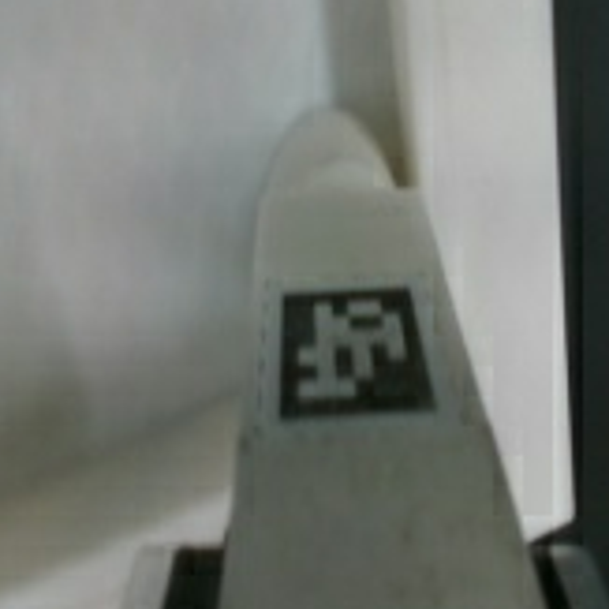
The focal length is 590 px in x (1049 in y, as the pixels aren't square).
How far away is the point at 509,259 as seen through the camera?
0.396ft

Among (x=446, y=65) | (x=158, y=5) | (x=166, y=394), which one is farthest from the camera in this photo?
(x=166, y=394)

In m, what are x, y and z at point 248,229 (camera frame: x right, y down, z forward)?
(-0.014, -0.010, 0.145)

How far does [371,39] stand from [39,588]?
0.345 feet

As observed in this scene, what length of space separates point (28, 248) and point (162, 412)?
39 mm

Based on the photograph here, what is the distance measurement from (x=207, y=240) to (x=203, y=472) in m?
0.03

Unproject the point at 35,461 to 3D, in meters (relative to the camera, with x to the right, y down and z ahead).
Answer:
(-0.070, 0.023, 0.157)

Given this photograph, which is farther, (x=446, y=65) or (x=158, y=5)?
(x=158, y=5)

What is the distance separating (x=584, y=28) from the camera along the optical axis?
139 mm

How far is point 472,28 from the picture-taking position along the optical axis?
0.362 feet

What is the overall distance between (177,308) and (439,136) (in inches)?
2.76

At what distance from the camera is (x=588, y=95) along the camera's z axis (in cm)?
14.3

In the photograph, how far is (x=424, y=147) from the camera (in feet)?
0.38

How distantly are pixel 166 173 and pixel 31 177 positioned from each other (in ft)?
0.10

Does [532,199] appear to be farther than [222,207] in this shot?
No

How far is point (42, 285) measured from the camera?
0.483ft

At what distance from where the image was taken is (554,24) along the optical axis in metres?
0.14

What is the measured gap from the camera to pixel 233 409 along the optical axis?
154mm

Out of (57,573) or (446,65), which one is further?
(57,573)

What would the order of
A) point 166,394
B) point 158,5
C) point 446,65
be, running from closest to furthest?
point 446,65, point 158,5, point 166,394

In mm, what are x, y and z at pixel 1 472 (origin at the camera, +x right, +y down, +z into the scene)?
(-79, 25, 158)

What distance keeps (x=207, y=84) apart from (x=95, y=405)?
56 millimetres

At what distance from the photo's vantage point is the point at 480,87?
0.11 m
